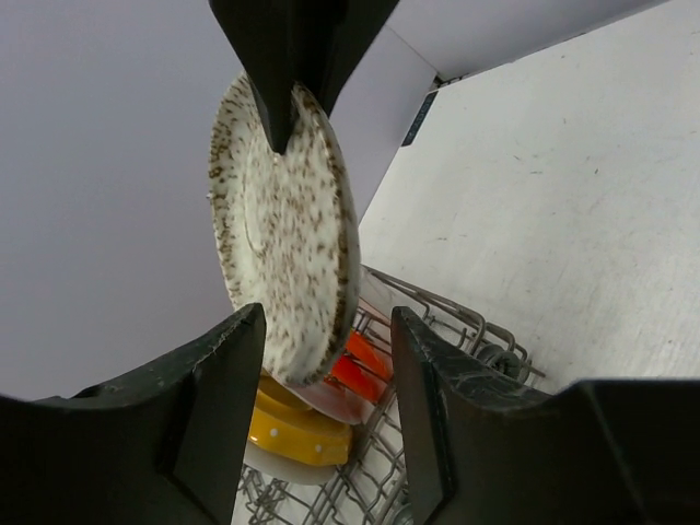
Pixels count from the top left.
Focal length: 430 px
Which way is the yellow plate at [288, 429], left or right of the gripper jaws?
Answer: Left
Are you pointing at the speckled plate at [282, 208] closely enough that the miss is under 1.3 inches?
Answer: Yes
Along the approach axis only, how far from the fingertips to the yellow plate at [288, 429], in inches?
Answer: 2.0 inches
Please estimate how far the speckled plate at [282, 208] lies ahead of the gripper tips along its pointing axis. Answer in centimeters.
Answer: 4.6 centimeters
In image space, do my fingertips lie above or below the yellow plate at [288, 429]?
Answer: Above
